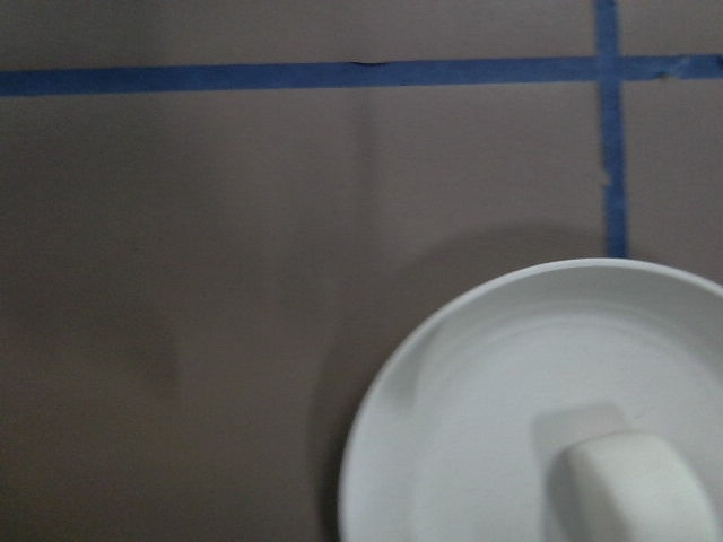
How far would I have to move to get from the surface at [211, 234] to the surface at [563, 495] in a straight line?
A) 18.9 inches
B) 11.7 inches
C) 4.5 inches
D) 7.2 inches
D) 7.2 inches
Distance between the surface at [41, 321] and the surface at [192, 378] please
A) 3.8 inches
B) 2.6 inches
B) 2.6 inches
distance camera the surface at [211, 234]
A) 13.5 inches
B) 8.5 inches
B) 8.5 inches
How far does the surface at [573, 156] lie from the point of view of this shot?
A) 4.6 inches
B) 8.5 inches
B) 8.5 inches
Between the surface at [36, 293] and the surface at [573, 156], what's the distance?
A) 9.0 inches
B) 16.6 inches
A) 9.0 inches
